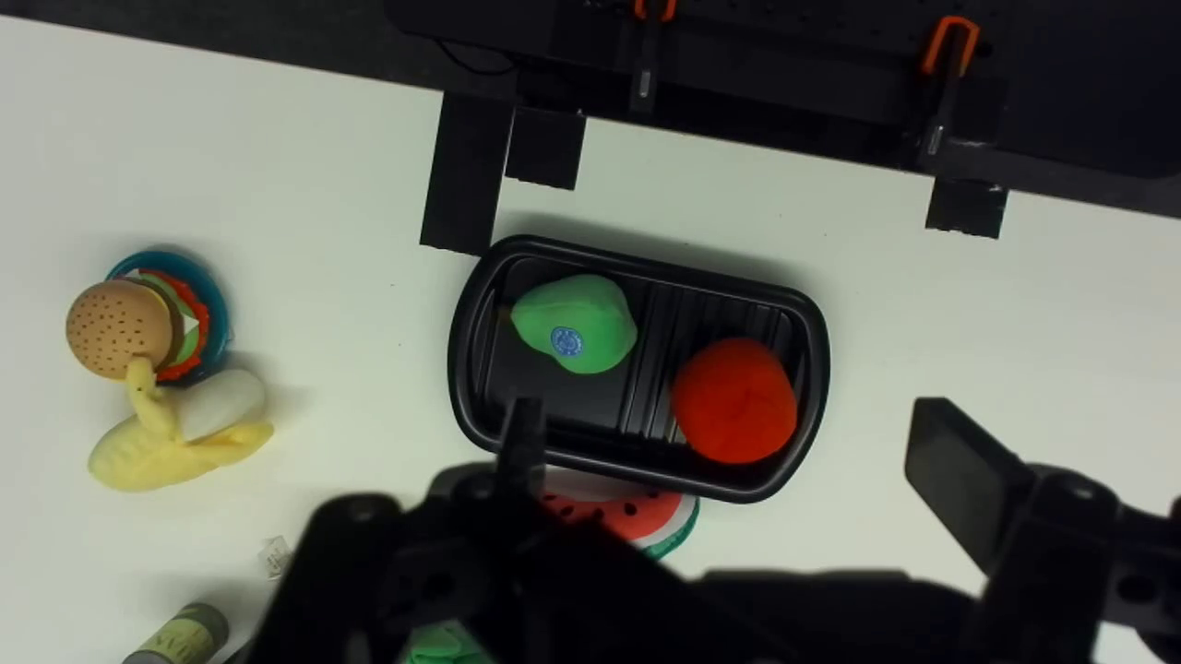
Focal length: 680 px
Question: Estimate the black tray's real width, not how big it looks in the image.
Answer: 5.9 inches

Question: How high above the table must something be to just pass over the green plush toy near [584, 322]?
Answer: 2.6 inches

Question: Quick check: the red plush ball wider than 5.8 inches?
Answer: No

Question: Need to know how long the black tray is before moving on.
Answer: 10.1 inches

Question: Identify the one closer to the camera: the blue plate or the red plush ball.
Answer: The red plush ball

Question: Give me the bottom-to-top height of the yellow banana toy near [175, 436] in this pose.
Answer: 2.9 inches

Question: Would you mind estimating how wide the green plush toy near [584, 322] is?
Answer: 2.8 inches

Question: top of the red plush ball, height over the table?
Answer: 2.9 inches

